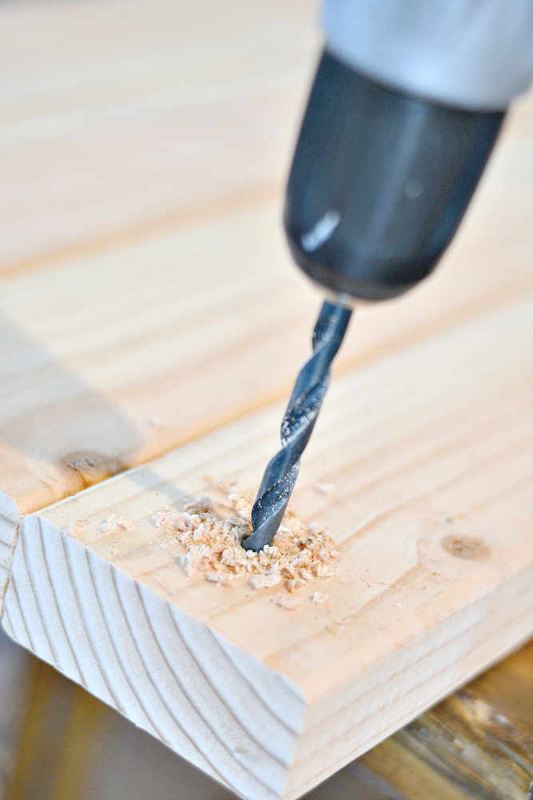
<question>I'm wondering whether the twist drill bit is less wide than 0.02 m. Answer yes or no.</question>
<answer>yes</answer>
<question>What would a ruler say the wood shaving pile is, lengthwise, in meters? Roughly is fine.</question>
<answer>0.05</answer>
<question>Depth reading at the wood shaving pile, in meters? Roughly is fine.</question>
<answer>0.34</answer>
